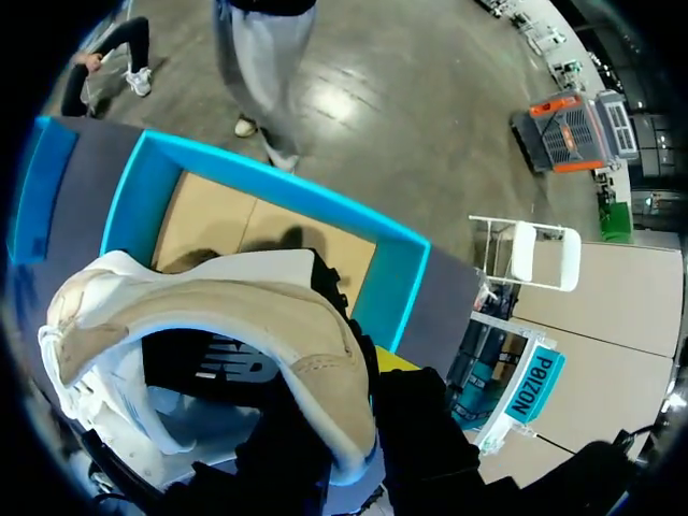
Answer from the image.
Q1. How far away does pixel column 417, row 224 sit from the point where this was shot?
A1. 1377 millimetres

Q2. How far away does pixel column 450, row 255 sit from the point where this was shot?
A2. 468 millimetres

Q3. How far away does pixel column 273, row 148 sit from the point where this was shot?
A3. 810 millimetres

